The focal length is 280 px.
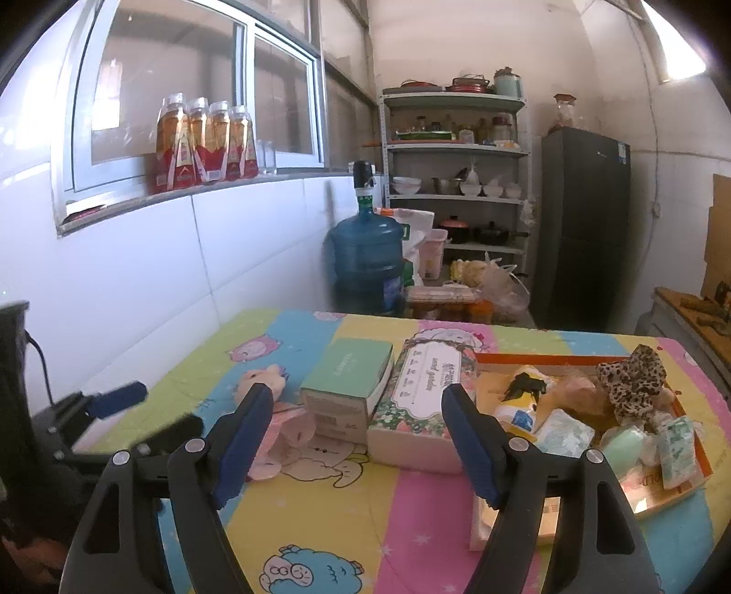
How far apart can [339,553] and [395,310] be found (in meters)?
0.936

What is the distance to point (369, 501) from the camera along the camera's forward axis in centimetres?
19.9

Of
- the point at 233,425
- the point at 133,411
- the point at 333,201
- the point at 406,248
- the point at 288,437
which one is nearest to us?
the point at 233,425

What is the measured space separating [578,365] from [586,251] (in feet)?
5.470

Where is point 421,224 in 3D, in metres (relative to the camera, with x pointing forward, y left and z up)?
(1.255, -0.287, 0.415)

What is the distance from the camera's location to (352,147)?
5.442 feet

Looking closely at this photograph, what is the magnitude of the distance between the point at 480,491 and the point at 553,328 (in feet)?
6.813

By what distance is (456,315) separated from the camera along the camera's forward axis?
38.38 inches

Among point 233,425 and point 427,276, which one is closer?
point 233,425

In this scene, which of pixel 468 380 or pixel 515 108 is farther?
pixel 515 108

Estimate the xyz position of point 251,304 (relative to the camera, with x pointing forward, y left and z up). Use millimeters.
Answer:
(615, 247, 19)

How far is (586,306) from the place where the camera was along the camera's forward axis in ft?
4.910

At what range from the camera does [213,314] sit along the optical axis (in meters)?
0.496

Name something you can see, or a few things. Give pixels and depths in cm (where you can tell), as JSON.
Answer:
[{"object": "blue water jug", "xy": [368, 258]}, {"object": "tan plush", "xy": [578, 393], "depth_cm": 22.0}]

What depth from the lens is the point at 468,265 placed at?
3.881 feet

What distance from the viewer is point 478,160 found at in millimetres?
1741

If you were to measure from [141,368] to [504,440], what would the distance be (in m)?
0.464

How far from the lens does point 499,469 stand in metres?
0.065
